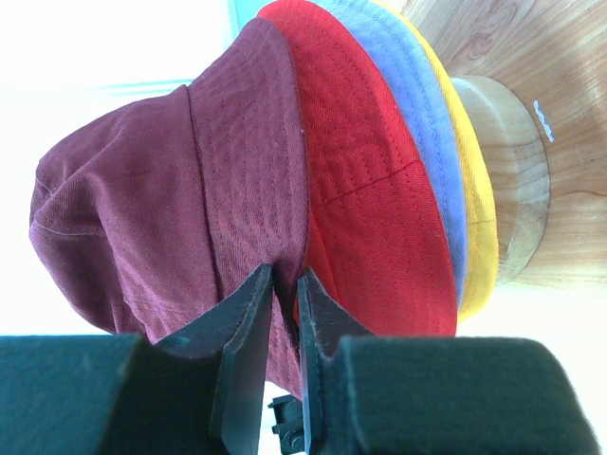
The surface at (212,323) is at a depth of 8.6 centimeters.
Looking through the camera, the surface at (414,289) is about 15.0 centimeters away.
The surface at (97,73) has a depth from the camera of 88.0 centimeters.
The surface at (280,394) sits 63.6 centimeters from the camera.
Of the surface at (375,121) and the surface at (549,74), the one with the larger depth is the surface at (549,74).
The surface at (156,274) lies at roughly 16.1 centimeters from the camera.
The direct distance between the surface at (549,74) and the surface at (280,394) works out to 60.3 centimeters.
The distance of the surface at (414,289) from the surface at (212,323) is about 9.3 centimeters.
